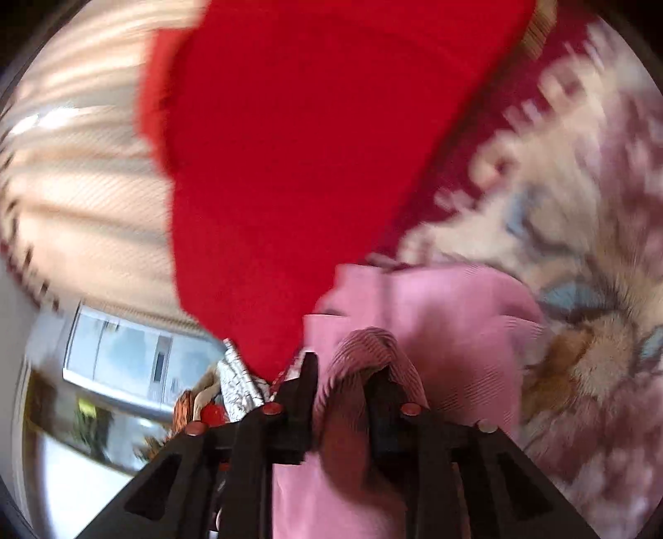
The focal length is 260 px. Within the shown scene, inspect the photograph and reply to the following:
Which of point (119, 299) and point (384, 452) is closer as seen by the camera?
point (384, 452)

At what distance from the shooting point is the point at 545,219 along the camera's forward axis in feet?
0.385

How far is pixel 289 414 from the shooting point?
79 mm

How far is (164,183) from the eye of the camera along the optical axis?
693mm

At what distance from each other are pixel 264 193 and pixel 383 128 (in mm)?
240

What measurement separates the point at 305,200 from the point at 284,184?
0.148 ft

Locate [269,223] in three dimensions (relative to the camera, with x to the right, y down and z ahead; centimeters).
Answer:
(-12.0, -12.4, 44.1)

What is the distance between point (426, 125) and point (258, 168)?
27.8 centimetres

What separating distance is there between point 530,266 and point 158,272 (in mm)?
1318

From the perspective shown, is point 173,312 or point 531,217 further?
point 173,312

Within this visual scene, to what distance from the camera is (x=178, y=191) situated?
0.516 metres

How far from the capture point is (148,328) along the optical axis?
4.026 ft

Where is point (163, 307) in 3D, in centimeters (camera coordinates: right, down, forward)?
(-97.9, 9.1, 120.6)

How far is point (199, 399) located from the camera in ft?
2.940

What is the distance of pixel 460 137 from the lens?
20.8 cm

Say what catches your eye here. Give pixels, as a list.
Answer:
- window (120,356)

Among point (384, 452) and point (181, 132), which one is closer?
point (384, 452)

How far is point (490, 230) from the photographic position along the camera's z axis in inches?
6.46
